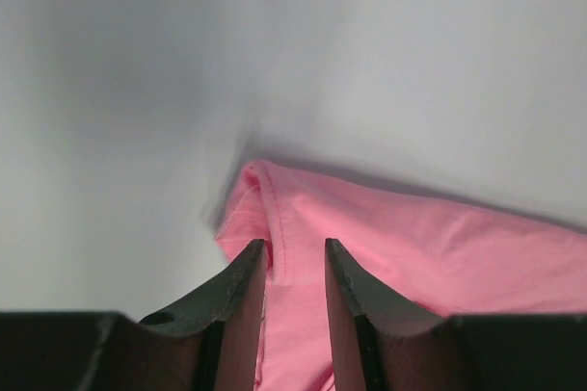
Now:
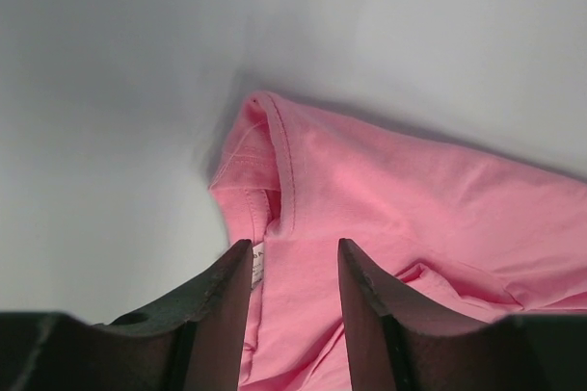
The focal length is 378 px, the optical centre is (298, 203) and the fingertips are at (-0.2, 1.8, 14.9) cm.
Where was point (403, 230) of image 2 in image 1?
[394, 275]
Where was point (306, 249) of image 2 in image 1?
[302, 293]
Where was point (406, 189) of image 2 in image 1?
[390, 240]
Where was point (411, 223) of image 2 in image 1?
[400, 270]
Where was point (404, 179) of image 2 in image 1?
[387, 232]
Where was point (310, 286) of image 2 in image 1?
[309, 325]
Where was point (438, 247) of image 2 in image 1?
[429, 291]
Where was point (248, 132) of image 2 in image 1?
[246, 193]
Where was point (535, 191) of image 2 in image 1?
[521, 239]
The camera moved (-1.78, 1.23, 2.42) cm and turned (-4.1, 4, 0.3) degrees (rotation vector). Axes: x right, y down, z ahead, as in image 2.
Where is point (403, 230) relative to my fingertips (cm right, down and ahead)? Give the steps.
Match in image 1: (394, 275)
Lens distortion: small
With the camera's turn undone = (394, 275) rotated by (4.1, -4, -0.3) degrees = (366, 246)
Shift in x = 366 − 403 = -37 px
Pixels from centre = 366 − 298 = 68 px
Depth = (focal length × move right − pixels from centre × move ahead) / shift = (378 × (-1.78) − 68 × 2.42) / (-37) = (-672.84 − 164.56) / (-37) = -837.4 / (-37) = 22.6 cm
Right of the camera = (x − centre x) × depth / focal length = (403 − 298) × 22.6 / 378 = 6.3 cm
Down from the camera = (y − centre y) × depth / focal length = (230 − 203) × 22.6 / 378 = 1.6 cm
From the fingertips = (right, down, depth) − fingertips = (6.3, 1.6, 22.6) − (-0.2, 1.8, 14.9) = (6.5, -0.2, 7.7) cm
Between the fingers? no
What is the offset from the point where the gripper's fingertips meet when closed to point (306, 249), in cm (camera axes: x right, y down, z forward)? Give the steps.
Match in image 1: (302, 293)
Lens distortion: small
With the camera's turn undone = (302, 293) rotated by (4.1, -4, -0.3) degrees = (276, 265)
Shift in x = 276 − 306 = -30 px
Pixels from centre = 276 − 298 = -22 px
Depth = (focal length × move right − pixels from centre × move ahead) / shift = (378 × (-1.78) − (-22) × 2.42) / (-30) = (-672.84 − (-53.24)) / (-30) = -619.6 / (-30) = 20.7 cm
Right of the camera = (x − centre x) × depth / focal length = (306 − 298) × 20.7 / 378 = 0.4 cm
Down from the camera = (y − centre y) × depth / focal length = (249 − 203) × 20.7 / 378 = 2.5 cm
From the fingertips = (right, down, depth) − fingertips = (0.4, 2.5, 20.7) − (-0.2, 1.8, 14.9) = (0.6, 0.7, 5.8) cm
Between the fingers? no
